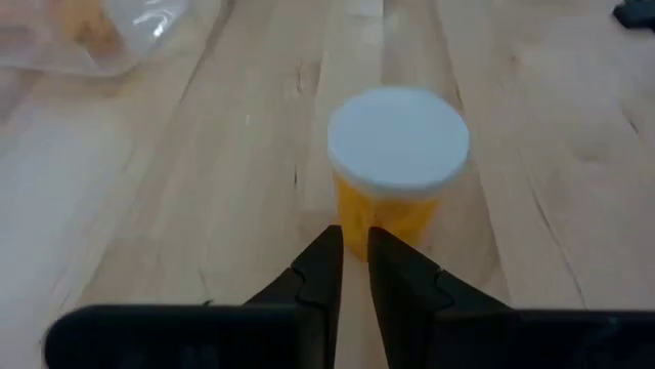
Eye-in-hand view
(1) Would you mind estimating how wide the white cap @ <399, 132> is? Roughly is fine.
Solution: 2 inches.
(2) Camera-to-white cap @ <399, 132> range? Roughly is fine.
Solution: 4 inches.
